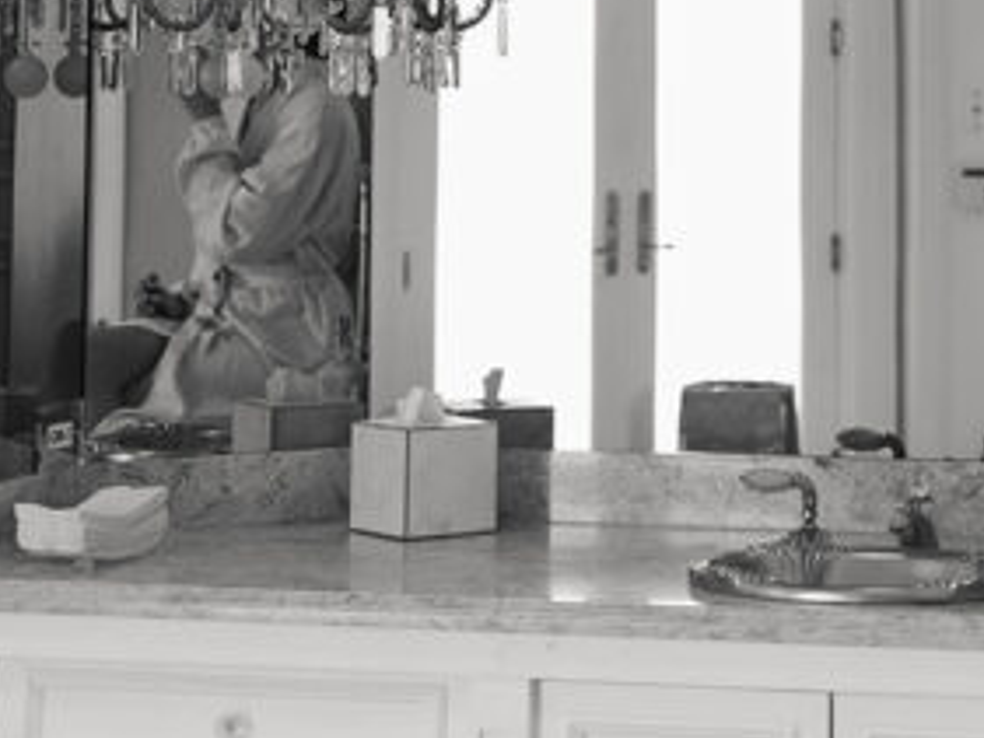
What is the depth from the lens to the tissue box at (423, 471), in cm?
425.8
